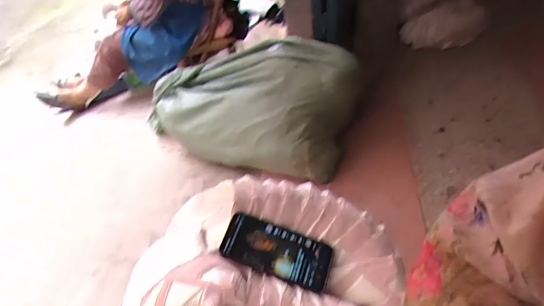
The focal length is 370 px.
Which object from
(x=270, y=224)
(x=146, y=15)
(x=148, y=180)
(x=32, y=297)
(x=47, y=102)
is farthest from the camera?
(x=47, y=102)

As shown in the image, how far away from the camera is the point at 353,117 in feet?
4.288

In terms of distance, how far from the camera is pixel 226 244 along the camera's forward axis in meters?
0.550

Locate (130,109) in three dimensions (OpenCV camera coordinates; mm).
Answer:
(-745, -231, 1936)

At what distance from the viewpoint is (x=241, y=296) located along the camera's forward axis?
48.4 centimetres

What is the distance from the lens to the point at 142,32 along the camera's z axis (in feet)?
5.194

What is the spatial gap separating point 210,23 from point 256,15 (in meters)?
1.221

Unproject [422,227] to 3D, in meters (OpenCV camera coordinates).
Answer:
(0.421, 0.209, 1.023)

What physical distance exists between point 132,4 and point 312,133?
3.209ft

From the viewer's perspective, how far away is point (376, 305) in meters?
0.562

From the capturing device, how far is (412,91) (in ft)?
4.889

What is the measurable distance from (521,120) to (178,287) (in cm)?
154.5

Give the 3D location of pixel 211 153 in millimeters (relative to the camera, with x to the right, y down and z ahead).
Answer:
(-210, 1, 1283)

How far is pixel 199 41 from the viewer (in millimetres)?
1744

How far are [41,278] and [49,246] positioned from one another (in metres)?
0.104

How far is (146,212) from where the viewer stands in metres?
1.300

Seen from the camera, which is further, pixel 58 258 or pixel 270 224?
pixel 58 258

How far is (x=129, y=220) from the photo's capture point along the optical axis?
1279 millimetres

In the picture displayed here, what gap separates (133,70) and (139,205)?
777 mm

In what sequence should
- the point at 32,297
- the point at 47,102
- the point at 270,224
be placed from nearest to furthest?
the point at 270,224 < the point at 32,297 < the point at 47,102

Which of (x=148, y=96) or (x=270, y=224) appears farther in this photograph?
(x=148, y=96)

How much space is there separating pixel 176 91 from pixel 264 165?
43.5cm

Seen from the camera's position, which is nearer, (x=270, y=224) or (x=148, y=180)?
(x=270, y=224)
